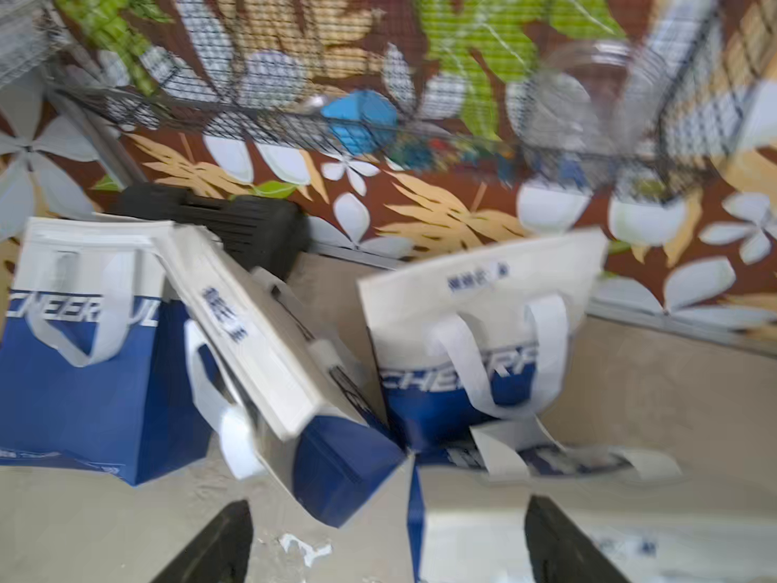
the bag seen at (488, 307) physical width (m)	0.18
the white handle strap seen at (118, 274) distance from lens (m)	0.38
the bag seen at (488, 307) z distance from camera (m)	0.29
